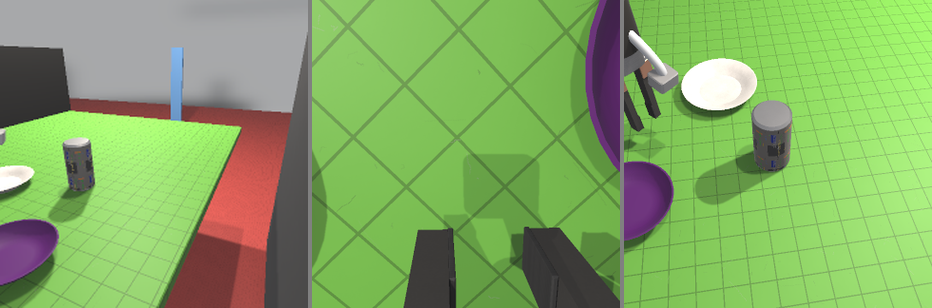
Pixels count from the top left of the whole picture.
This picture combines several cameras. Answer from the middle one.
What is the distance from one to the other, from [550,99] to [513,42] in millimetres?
37

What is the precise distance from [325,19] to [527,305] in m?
0.201

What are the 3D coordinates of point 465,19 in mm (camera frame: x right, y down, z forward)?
(0, -69, 150)

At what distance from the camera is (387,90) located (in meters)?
0.152

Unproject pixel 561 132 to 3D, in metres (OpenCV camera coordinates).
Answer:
(0.053, -0.012, 0.167)

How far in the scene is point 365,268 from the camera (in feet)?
0.559

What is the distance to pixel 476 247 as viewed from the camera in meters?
0.175

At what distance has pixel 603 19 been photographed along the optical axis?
0.135 m

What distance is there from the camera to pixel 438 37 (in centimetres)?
15.0

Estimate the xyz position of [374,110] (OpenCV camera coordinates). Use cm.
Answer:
(-4.9, -2.3, 15.4)

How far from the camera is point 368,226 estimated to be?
0.544 feet

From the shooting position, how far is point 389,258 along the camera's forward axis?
0.560ft

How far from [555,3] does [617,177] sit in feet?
0.336

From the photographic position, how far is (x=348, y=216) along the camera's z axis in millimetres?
163

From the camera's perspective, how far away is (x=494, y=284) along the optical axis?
18.1cm
